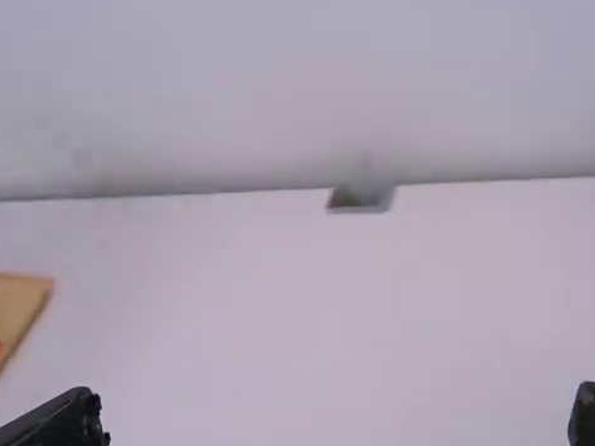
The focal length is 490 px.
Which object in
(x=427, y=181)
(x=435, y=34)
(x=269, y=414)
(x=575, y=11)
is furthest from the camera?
(x=427, y=181)

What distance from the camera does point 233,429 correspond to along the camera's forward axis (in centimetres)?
36.5

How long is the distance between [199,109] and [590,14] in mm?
346

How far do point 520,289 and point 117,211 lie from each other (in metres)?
0.497

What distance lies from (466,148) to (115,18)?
32.4 cm

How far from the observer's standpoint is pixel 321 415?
13.37 inches

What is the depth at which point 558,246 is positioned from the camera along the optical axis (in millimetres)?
337

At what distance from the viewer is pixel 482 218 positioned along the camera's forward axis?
1.252 ft

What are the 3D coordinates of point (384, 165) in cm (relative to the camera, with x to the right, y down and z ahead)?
(8.2, -5.5, 46.0)

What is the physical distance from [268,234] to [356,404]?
0.201 meters

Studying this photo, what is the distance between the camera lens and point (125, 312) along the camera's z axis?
1.666 ft

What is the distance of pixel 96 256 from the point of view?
59.6cm

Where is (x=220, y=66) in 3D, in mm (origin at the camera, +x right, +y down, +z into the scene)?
(-67, -137, 438)

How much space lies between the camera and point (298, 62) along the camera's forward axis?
1.324ft

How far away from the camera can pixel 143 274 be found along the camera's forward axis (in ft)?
1.748

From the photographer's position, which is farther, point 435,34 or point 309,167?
point 309,167

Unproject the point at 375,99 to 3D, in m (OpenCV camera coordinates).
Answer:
(0.065, -0.102, 0.402)

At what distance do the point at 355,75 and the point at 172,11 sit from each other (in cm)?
15.8

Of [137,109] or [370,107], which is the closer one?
[370,107]

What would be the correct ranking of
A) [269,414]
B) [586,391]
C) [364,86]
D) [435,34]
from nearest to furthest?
[586,391], [435,34], [269,414], [364,86]

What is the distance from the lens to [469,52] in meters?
0.338

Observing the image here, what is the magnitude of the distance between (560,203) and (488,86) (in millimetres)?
104
